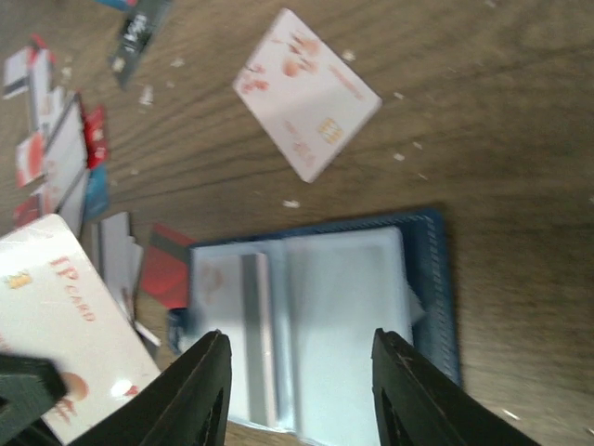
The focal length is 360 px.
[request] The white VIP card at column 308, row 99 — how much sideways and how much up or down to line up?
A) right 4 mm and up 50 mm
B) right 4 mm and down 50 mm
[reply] A) right 4 mm and up 50 mm
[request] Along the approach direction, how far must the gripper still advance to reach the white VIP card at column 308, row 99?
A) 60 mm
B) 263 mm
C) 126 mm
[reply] C) 126 mm
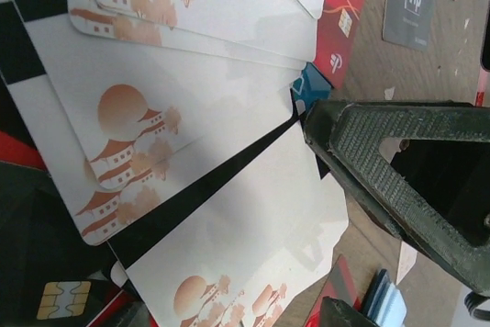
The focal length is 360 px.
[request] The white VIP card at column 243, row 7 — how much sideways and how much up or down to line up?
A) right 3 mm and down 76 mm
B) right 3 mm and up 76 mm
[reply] B) right 3 mm and up 76 mm
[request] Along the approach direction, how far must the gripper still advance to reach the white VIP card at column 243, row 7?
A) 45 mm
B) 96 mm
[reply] A) 45 mm
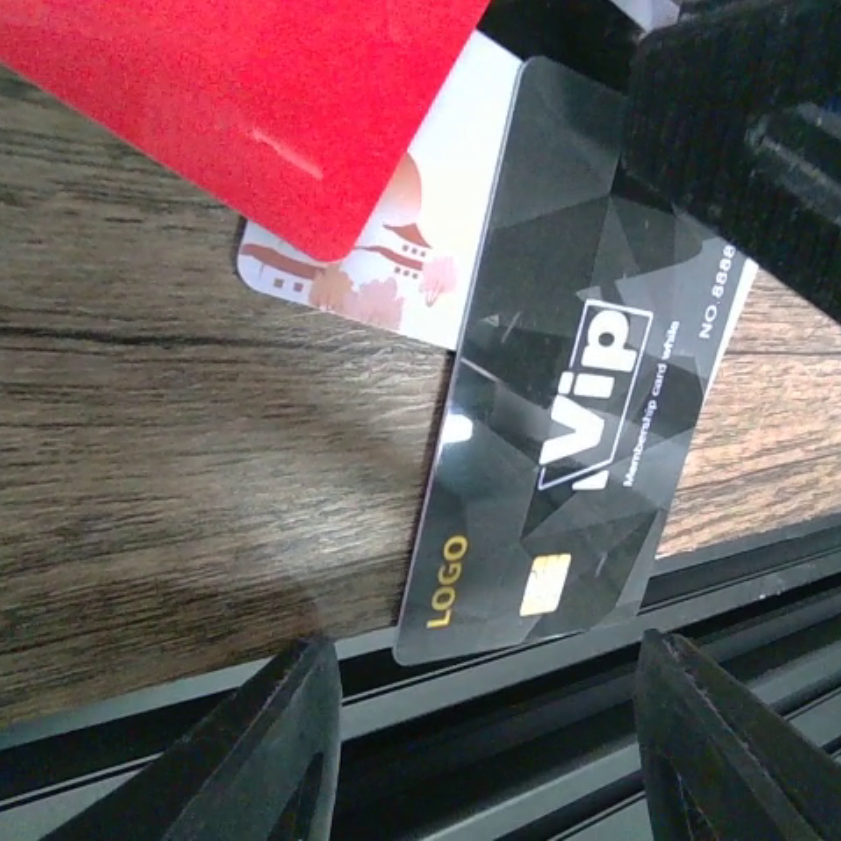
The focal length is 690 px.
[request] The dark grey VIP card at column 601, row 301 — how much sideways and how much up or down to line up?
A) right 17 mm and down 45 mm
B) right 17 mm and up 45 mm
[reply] B) right 17 mm and up 45 mm
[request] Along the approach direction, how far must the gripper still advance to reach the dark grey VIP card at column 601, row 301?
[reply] 29 mm
